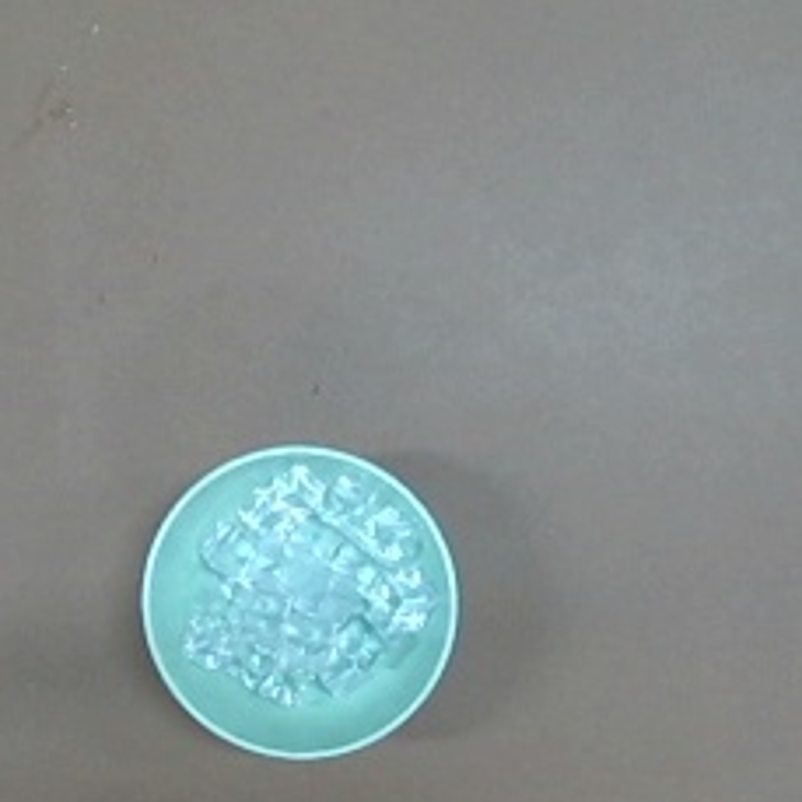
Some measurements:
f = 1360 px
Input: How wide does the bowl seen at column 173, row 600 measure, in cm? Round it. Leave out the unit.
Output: 14
